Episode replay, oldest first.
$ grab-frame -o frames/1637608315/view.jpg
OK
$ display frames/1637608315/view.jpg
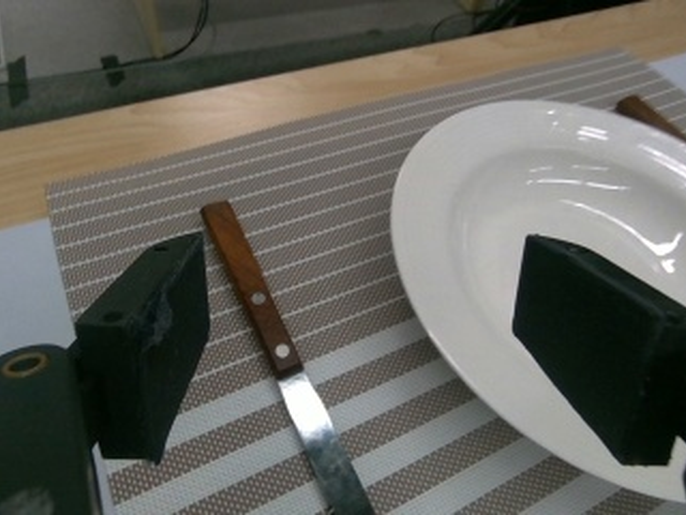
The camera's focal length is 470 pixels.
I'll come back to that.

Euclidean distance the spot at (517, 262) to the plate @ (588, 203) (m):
0.068
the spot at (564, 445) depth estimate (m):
0.171
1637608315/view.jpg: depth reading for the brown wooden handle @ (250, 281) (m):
0.216
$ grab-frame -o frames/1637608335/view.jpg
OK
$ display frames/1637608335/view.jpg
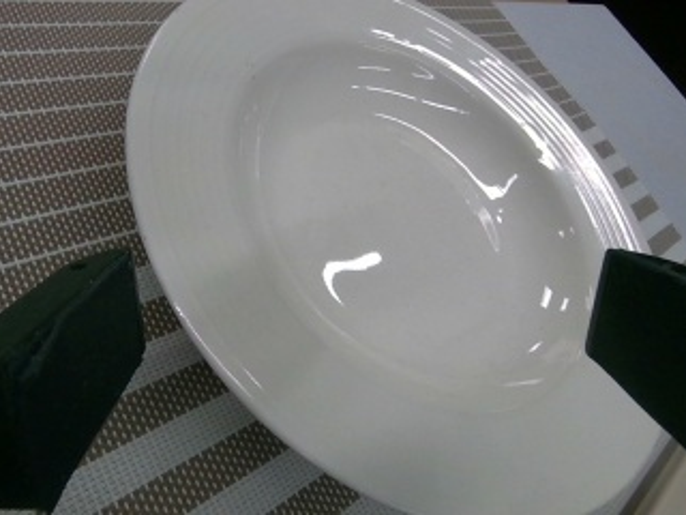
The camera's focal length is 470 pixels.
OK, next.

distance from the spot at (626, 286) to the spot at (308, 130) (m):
0.131
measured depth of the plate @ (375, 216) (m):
0.190
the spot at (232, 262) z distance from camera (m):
0.121
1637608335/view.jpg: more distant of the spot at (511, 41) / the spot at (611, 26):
spot at (611, 26)
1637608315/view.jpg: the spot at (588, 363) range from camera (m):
0.084
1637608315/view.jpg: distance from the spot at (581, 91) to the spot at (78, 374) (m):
0.396
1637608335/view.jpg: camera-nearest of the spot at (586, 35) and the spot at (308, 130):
spot at (308, 130)
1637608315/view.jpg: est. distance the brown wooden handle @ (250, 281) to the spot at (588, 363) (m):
0.159
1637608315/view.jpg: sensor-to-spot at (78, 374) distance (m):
0.065
